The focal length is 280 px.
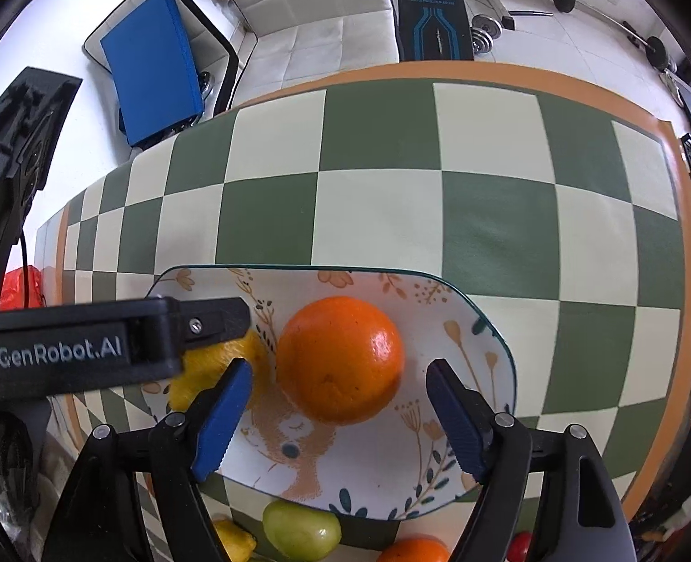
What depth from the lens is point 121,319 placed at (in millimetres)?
53

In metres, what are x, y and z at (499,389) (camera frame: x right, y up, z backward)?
(0.082, -0.056, -0.124)

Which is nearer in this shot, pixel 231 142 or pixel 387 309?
pixel 387 309

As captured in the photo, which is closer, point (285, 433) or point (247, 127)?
point (285, 433)

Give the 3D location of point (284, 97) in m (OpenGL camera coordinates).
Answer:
(-0.048, 0.149, -0.189)

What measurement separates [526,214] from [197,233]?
0.240 m

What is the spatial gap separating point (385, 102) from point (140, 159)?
27.2cm

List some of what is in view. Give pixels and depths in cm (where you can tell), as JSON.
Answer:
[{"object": "yellow fruit", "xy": [213, 370], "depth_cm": 11.9}, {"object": "plate", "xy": [414, 464], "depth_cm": 14.6}, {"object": "lemon", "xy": [233, 543]}]

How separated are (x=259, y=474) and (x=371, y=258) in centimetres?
17.3

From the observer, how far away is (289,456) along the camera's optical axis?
168 millimetres

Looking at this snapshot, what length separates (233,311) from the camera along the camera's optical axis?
0.379ft

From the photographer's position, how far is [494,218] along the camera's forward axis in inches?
5.92

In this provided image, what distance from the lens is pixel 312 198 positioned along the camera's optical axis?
179mm

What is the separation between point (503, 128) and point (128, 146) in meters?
1.086

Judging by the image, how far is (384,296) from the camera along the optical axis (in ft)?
0.479

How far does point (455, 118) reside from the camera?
6.14 inches

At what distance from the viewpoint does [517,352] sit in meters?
0.144
